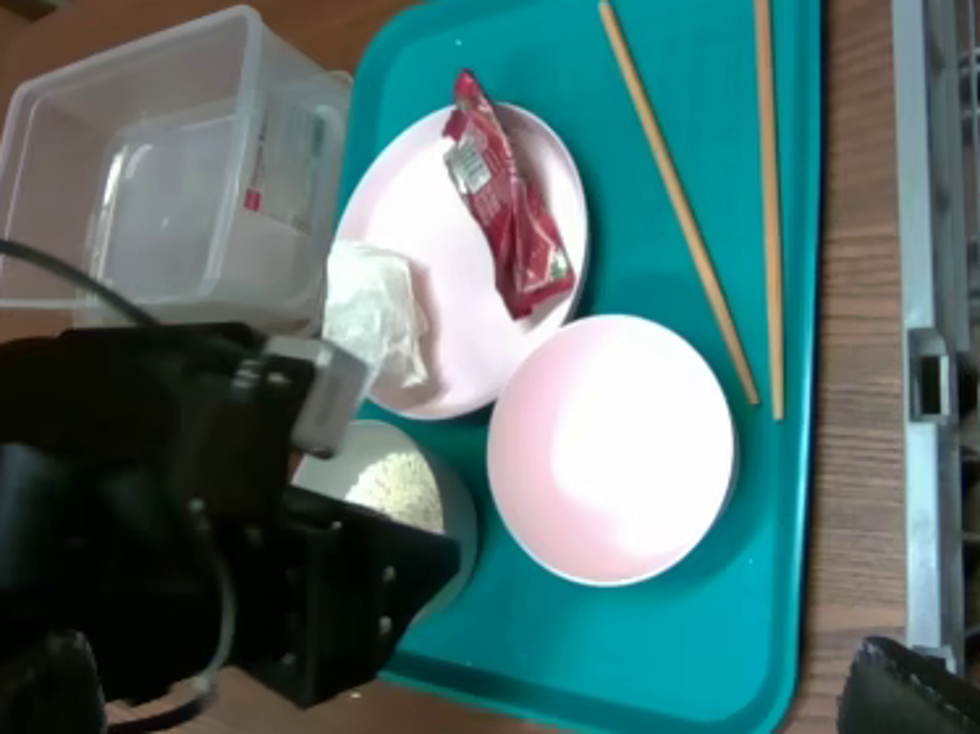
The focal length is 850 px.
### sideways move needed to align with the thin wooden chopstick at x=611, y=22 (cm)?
7.6 to the right

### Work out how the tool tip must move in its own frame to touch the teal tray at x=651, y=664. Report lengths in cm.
8.4 to the right, 21.8 down, 23.1 forward

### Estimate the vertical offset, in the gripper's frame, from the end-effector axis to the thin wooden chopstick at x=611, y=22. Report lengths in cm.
5.1 up

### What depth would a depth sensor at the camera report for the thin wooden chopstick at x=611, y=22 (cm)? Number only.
46.2

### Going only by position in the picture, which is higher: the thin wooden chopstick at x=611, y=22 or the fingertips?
the thin wooden chopstick at x=611, y=22

